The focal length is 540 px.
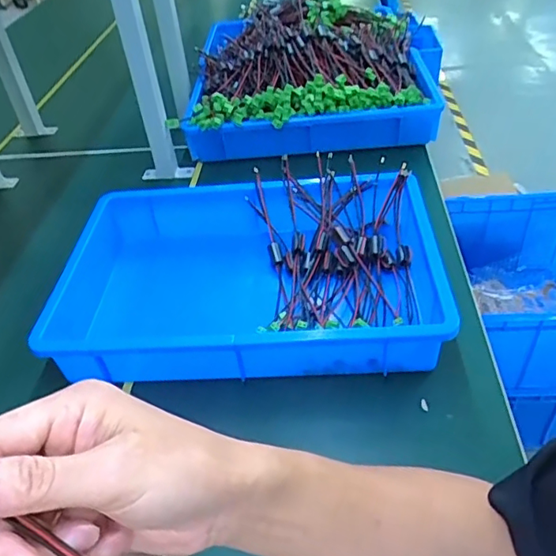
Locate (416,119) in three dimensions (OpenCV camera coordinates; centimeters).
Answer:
(21.6, -24.7, 83.0)

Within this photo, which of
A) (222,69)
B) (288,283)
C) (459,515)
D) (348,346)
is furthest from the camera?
(222,69)

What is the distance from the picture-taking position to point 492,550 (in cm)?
34.4

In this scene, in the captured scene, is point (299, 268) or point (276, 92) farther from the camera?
point (276, 92)

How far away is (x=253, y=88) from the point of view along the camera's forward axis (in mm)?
861

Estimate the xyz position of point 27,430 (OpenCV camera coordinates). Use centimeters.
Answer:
(-11.3, 6.9, 24.2)

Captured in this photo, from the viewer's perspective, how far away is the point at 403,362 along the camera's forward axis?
547 millimetres

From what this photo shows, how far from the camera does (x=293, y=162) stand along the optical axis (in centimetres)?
88.3

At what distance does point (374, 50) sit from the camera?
0.894 meters

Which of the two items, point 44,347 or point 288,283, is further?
point 288,283

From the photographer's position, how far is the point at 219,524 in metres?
0.273

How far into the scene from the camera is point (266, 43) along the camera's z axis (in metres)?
0.870

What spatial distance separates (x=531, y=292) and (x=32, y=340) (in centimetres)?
104.9

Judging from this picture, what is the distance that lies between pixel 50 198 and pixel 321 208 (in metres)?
0.477

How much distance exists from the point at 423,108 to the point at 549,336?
0.488m

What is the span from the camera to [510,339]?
99.3 centimetres

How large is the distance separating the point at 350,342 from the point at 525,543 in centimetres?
22.2

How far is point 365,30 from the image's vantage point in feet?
3.078

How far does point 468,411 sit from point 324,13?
0.767 meters

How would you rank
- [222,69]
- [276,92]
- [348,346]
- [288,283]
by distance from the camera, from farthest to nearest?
[222,69] → [276,92] → [288,283] → [348,346]

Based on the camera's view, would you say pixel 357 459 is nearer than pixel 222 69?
Yes

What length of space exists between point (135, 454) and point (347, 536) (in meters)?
0.143

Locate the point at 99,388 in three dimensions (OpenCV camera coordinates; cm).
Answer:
(-8.6, 5.3, 25.8)
